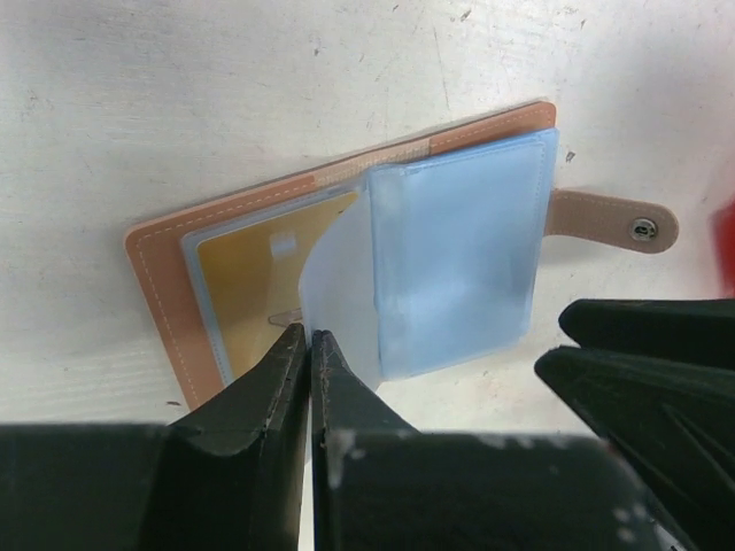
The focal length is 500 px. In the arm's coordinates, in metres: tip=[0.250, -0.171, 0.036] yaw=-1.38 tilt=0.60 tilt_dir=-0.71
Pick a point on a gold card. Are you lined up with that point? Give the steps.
Gold card: pixel (254, 257)
Where the gripper would land if lowered vertically: (274, 292)
Gap right in the image: about -0.006 m
Gap up in the image: about 0.014 m
Image right, in the arm's axes = (cos(yaw), sin(yaw)) = (cos(-1.38), sin(-1.38)) = (0.190, -0.982)
Image up, in the arm's axes = (-sin(yaw), cos(yaw)) = (0.982, 0.190)
Move = gap right * image right + gap up * image up = -0.006 * (0.190, -0.982) + 0.014 * (0.982, 0.190) = (0.013, 0.009) m
New position = tip + move = (0.250, -0.171) + (0.013, 0.009) = (0.263, -0.162) m
Distance to move = sqrt(0.013^2 + 0.009^2) = 0.016 m
Lined up (within 0.02 m)? 0.016 < 0.02, so yes
